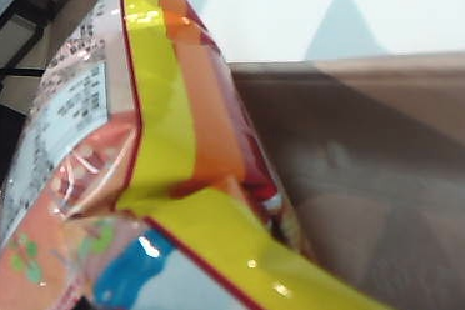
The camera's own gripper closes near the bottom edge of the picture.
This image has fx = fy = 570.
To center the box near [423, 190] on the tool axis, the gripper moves 3.3 inches right and 2.2 inches down.
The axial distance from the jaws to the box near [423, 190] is 3.5 inches.
